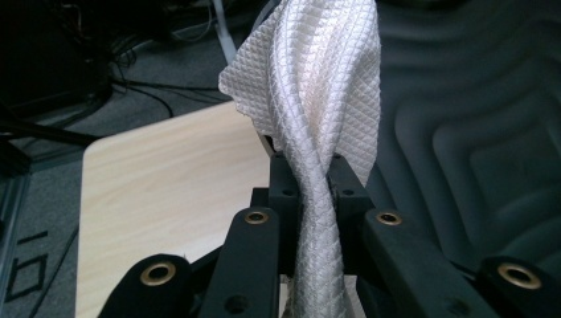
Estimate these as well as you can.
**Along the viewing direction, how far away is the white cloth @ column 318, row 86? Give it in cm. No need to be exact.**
The white cloth @ column 318, row 86 sits about 11 cm away.

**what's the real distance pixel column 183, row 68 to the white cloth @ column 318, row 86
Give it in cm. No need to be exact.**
About 157 cm.

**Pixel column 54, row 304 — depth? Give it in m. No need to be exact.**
Maybe 0.88 m.

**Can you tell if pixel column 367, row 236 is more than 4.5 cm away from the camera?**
Yes

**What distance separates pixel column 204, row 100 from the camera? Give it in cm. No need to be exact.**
I'd say 136 cm.

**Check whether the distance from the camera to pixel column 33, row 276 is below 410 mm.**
No

